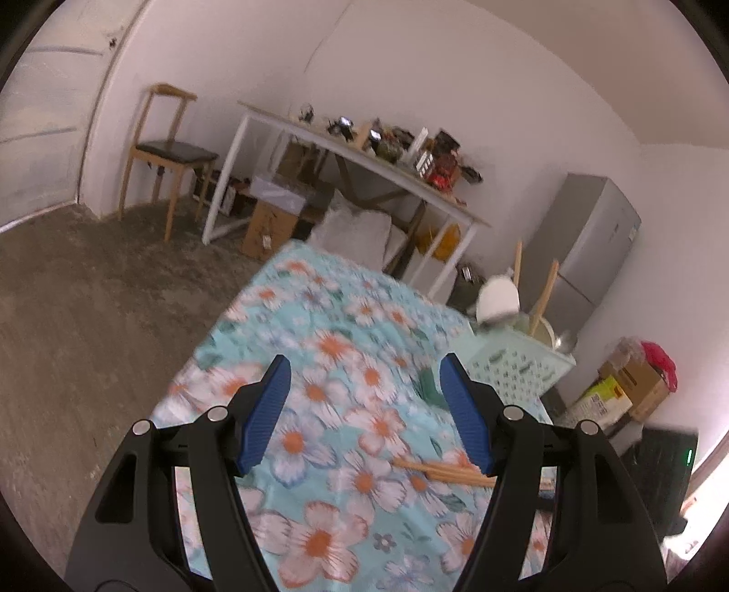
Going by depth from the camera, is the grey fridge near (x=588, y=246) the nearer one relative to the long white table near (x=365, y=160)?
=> No.
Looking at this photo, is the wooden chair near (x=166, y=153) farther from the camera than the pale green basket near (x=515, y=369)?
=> Yes.
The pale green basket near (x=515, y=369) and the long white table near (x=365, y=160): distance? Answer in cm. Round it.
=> About 96 cm.
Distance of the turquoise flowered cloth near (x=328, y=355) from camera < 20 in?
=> Yes.
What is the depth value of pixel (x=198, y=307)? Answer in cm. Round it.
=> About 90 cm.
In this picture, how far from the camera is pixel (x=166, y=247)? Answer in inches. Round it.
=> About 42 in.
